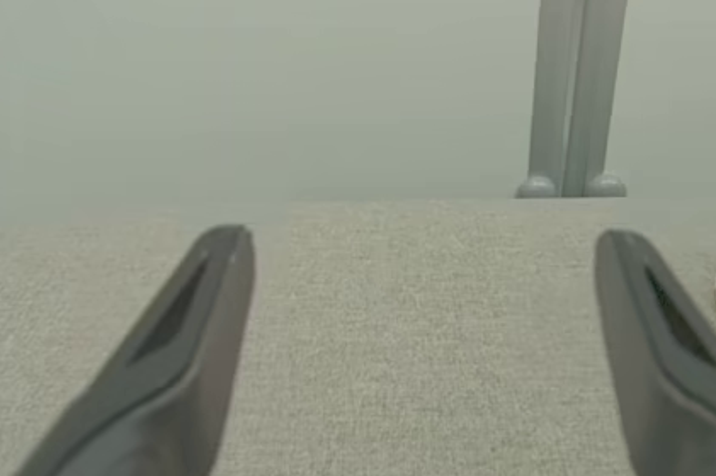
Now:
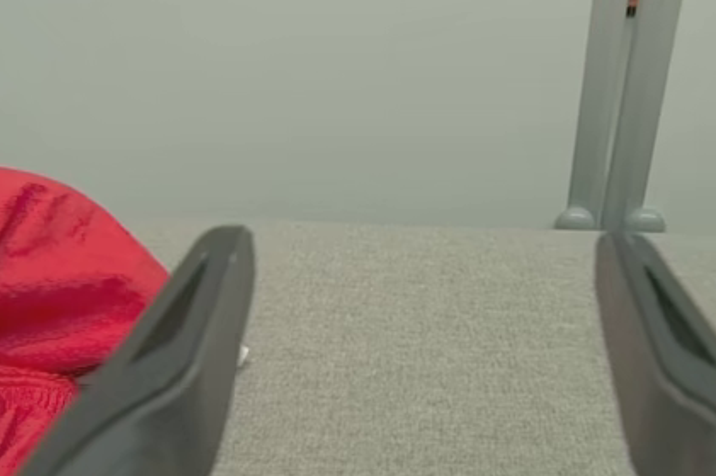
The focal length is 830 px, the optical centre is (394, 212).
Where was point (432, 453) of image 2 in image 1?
[374, 429]
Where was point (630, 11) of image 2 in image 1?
out of view
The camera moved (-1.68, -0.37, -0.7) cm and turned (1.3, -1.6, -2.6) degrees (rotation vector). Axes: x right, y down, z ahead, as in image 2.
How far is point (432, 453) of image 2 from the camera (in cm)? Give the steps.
Match in image 1: (374, 429)
Lens distortion: small
Corrected for the turn = (374, 429) rotated by (-1.3, 1.6, 2.6) degrees = (387, 449)
Parallax in x = 387 − 432 = -45 px
Pixels from centre = 387 − 394 = -7 px
Depth = (focal length × move right − pixels from centre × move ahead) ÷ parallax = (830 × (-1.68) − (-7) × (-0.7)) ÷ (-45) = (-1394.4 − 4.9) ÷ (-45) = -1399.3 ÷ (-45) = 31.1 cm
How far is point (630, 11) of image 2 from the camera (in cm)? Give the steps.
Match in image 1: out of view, so can't triangulate
Depth ≈ 73.7 cm
